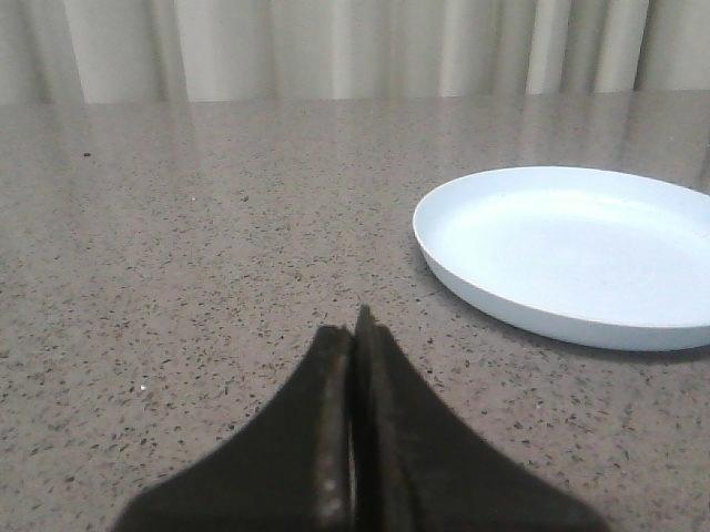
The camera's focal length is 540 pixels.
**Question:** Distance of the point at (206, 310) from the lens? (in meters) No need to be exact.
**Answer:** Roughly 0.27 meters from the viewpoint.

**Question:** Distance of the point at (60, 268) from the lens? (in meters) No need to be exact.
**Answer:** Roughly 0.31 meters from the viewpoint.

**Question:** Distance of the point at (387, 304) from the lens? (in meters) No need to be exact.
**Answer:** Roughly 0.27 meters from the viewpoint.

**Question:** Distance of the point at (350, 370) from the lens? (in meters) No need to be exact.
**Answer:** Roughly 0.10 meters from the viewpoint.

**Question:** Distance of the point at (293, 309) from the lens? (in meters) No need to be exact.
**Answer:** Roughly 0.26 meters from the viewpoint.

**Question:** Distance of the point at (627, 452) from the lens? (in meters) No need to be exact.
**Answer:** Roughly 0.18 meters from the viewpoint.

